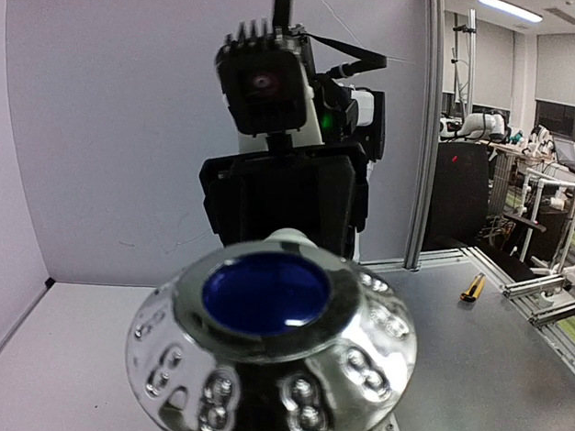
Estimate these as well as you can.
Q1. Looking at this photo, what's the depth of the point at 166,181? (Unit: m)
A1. 0.676 m

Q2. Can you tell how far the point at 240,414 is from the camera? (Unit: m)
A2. 0.062 m

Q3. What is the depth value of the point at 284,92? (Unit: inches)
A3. 5.1 in

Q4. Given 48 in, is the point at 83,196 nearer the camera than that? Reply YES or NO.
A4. YES

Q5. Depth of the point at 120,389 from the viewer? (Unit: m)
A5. 0.445 m

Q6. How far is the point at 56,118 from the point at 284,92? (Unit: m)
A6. 0.738 m

